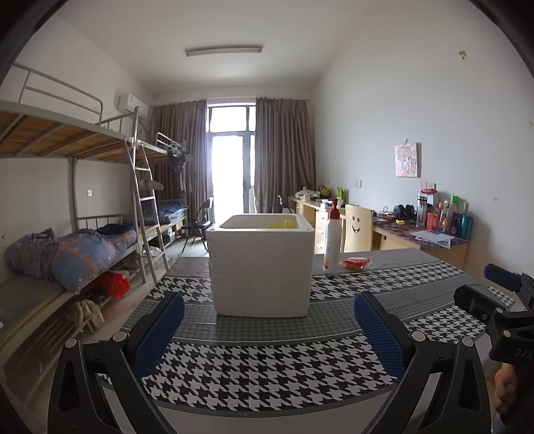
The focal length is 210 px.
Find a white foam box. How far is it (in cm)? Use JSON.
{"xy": [260, 267], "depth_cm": 32.1}
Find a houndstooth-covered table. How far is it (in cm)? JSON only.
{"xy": [267, 367], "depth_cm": 23.1}
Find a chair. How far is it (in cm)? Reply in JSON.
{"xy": [359, 227], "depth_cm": 131.1}
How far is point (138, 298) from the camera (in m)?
1.55
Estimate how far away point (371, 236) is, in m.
1.17
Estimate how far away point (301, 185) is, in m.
3.90
